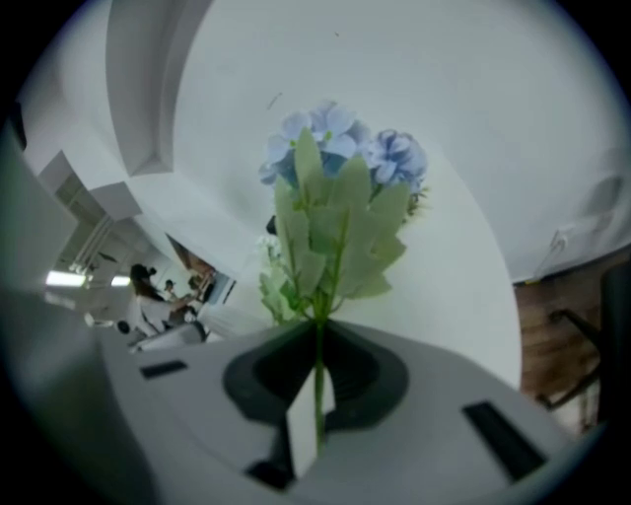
**Not the pixel distance, the real one: how far is the spot at pixel (x=326, y=310) from the spot at pixel (x=210, y=301)? Give it in centimetres. Number only.**
130.7

**how far the spot at pixel (x=397, y=293) from the spot at pixel (x=405, y=228)
Give it in centimetres. Number only.**
9.6

**Give the 3D distance separating the spot at pixel (x=220, y=250) and the spot at pixel (x=304, y=375). Give it in centimetres. Number only.**
69.6

**How far away from the viewer does the spot at pixel (x=326, y=310) sit? Give it in centimetres. Number only.**
10.1

**From the camera's point of view, is the spot at pixel (x=304, y=375) or the spot at pixel (x=405, y=228) farther away?**
spot at pixel (x=405, y=228)

**The spot at pixel (x=210, y=301): how much farther than the spot at pixel (x=361, y=283)? Give it in centimetres. Number only.**
90.8

